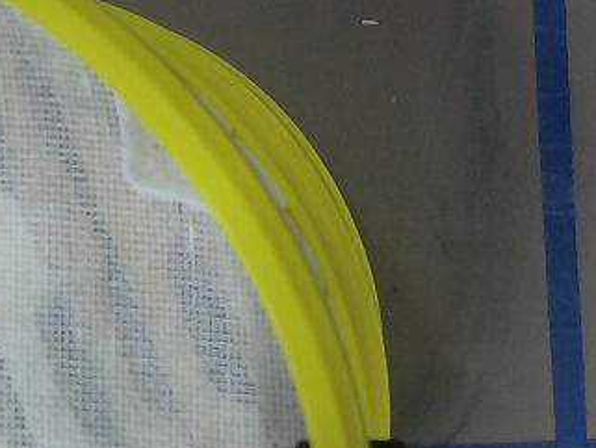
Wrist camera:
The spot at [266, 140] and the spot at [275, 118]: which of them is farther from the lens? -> the spot at [275, 118]
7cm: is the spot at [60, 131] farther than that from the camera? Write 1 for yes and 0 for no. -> 1
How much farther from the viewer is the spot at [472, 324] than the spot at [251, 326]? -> 11.8cm
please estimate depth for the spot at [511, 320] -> 27.5cm
